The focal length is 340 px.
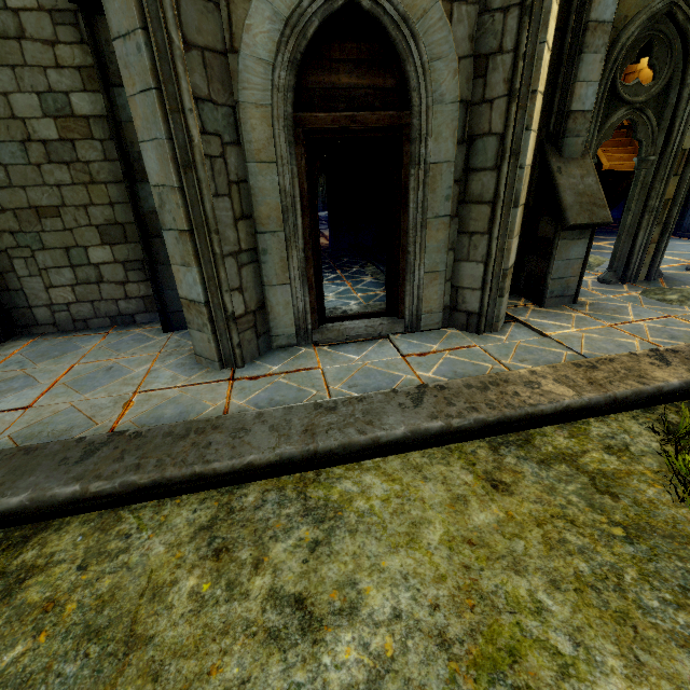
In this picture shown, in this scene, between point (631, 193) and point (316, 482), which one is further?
point (631, 193)

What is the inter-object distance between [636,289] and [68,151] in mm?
9878

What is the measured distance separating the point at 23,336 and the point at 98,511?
4.74 m

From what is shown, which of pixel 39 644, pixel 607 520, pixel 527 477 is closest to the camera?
pixel 39 644

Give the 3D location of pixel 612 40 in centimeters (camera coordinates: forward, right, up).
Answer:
(497, 386, 439)

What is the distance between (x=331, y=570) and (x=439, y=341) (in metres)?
3.45

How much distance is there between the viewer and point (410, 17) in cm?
358

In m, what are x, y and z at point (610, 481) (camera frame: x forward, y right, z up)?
(2.71, 2.09, -1.07)

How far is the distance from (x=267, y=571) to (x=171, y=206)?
350 cm

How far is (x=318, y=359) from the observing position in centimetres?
464

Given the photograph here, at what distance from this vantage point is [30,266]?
553cm

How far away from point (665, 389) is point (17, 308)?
29.6 ft

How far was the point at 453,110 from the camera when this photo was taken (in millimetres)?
4094

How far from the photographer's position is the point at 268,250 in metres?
4.33

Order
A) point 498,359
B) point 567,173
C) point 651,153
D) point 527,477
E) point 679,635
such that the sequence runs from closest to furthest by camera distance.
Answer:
1. point 679,635
2. point 527,477
3. point 498,359
4. point 567,173
5. point 651,153

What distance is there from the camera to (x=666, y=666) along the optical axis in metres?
1.55

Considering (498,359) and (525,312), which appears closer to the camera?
(498,359)

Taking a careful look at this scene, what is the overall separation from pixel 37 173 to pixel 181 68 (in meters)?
3.71

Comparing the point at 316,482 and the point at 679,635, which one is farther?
the point at 316,482

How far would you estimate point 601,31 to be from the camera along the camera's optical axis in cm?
465

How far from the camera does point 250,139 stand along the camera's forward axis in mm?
3803

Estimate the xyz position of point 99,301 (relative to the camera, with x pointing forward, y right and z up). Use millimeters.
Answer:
(5910, -4202, 748)

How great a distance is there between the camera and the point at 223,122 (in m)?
3.59
